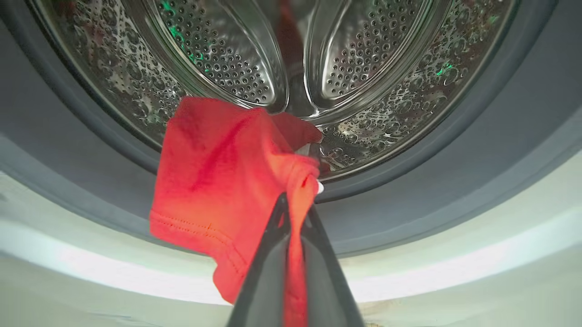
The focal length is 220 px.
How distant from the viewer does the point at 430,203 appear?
0.486 feet

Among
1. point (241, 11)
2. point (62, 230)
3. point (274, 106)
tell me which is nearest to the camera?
point (62, 230)

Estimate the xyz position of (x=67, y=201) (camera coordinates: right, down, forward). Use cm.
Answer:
(-14.3, 1.7, 13.3)

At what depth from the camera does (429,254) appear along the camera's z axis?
183mm

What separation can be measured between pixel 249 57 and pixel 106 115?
27.6cm

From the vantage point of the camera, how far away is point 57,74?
0.429 ft

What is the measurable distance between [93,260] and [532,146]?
1.016ft

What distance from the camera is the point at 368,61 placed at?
1.276 feet

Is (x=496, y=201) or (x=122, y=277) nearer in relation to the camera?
(x=496, y=201)

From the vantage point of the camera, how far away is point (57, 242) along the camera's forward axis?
0.541ft

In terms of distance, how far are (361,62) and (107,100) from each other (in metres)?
0.377

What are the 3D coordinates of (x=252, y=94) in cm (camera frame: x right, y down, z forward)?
(-7.8, -15.5, 42.6)

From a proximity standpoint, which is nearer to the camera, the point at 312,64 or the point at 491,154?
the point at 491,154

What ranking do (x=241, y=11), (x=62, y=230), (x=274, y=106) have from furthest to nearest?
(x=274, y=106) → (x=241, y=11) → (x=62, y=230)

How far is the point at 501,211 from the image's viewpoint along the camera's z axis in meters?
0.147

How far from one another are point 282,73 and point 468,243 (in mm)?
364

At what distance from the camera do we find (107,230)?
17.0 cm

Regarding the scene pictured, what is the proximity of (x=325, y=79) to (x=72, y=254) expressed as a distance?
0.419m

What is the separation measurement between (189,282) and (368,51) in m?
0.430

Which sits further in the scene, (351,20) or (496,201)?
(351,20)

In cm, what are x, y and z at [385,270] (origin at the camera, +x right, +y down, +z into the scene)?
(8.5, 8.7, 20.0)

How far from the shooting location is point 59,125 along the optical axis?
0.414 feet

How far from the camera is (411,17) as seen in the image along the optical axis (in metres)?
0.338
